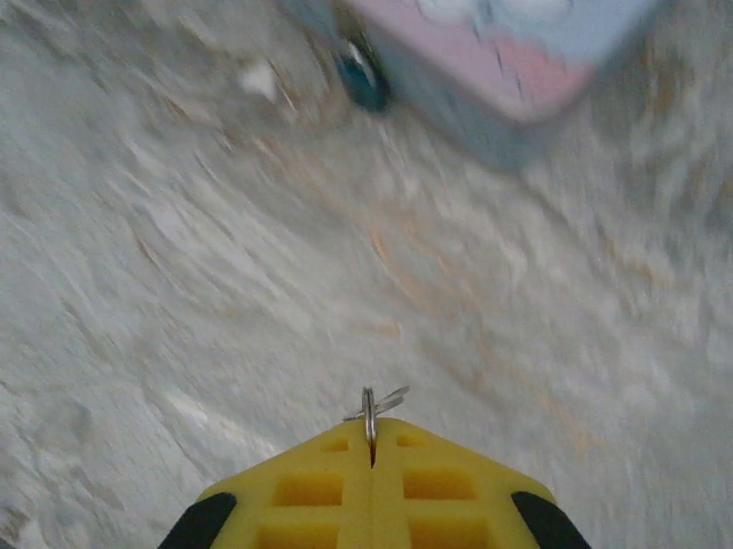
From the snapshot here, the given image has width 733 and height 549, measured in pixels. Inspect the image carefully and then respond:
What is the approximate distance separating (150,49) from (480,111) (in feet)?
0.68

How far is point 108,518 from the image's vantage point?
9.27 inches

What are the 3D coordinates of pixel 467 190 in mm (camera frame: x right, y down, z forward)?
(48, -41, 215)

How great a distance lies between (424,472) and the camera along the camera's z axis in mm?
72

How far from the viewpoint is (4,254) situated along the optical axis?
265 millimetres

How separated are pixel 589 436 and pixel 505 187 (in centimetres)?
11.8

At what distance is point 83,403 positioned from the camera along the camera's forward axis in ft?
0.80

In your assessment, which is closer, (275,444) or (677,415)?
(677,415)

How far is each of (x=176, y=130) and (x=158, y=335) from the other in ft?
0.38

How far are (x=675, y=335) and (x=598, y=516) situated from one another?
0.279 ft

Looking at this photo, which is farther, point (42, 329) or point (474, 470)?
point (42, 329)

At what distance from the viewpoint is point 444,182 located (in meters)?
0.22

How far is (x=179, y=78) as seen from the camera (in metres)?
0.25

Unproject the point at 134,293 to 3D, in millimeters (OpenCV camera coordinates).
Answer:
(-129, 10, 245)

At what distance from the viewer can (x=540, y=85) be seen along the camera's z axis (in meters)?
0.14

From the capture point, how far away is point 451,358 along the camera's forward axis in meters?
0.21

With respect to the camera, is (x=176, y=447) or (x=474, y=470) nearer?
(x=474, y=470)
